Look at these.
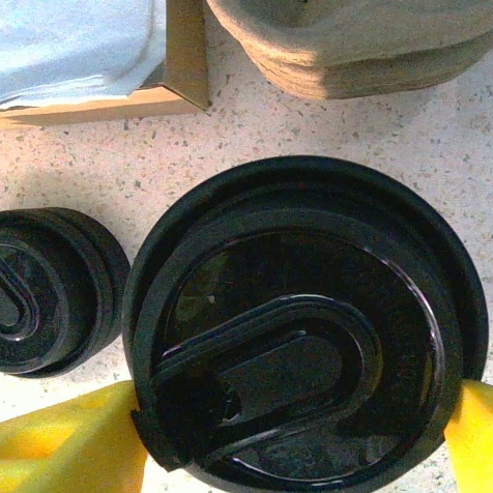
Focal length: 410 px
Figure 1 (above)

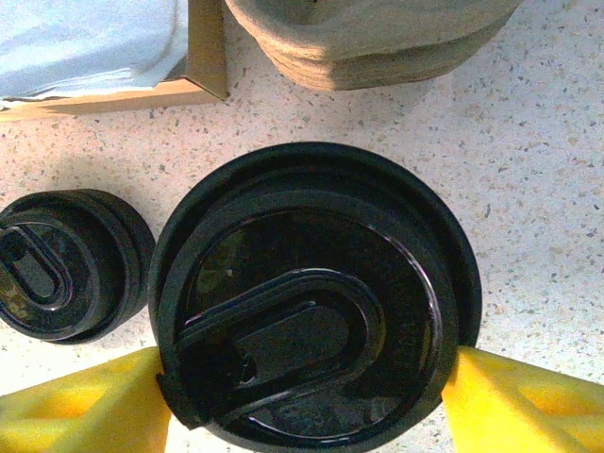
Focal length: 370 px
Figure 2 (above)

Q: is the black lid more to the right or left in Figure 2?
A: left
